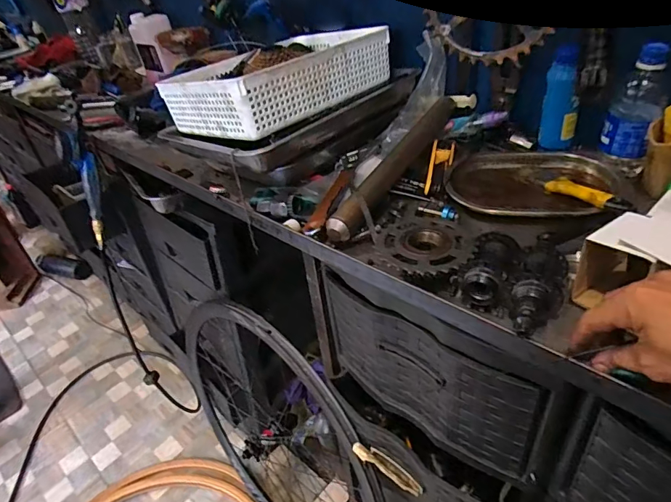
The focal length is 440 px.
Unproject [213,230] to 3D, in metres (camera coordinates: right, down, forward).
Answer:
(-0.230, -0.039, 0.835)

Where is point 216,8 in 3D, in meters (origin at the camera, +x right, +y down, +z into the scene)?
(-0.266, -0.544, 0.993)

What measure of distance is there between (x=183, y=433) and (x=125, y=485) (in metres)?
0.192

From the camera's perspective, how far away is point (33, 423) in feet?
4.521

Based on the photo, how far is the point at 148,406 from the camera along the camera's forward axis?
1.399m

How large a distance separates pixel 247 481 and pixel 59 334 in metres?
1.067

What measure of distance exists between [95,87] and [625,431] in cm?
142.4

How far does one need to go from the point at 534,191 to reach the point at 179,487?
1.170 meters

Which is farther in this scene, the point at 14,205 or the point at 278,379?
the point at 14,205

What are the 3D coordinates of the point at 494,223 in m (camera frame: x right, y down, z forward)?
(0.212, -0.036, 0.591)

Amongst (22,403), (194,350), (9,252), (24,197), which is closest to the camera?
(194,350)

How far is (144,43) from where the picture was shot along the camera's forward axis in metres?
1.216

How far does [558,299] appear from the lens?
1.328 feet

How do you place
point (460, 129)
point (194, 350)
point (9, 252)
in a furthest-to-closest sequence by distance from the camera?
point (9, 252), point (194, 350), point (460, 129)

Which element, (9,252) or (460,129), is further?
(9,252)

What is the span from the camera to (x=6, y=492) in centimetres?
122.3

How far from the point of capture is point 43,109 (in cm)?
120.7

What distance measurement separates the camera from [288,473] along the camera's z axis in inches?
43.42

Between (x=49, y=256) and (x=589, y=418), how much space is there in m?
2.241

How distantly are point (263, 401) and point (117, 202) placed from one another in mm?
615

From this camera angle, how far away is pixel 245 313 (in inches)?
31.37

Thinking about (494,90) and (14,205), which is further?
(14,205)

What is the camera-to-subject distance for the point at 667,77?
57.1 cm
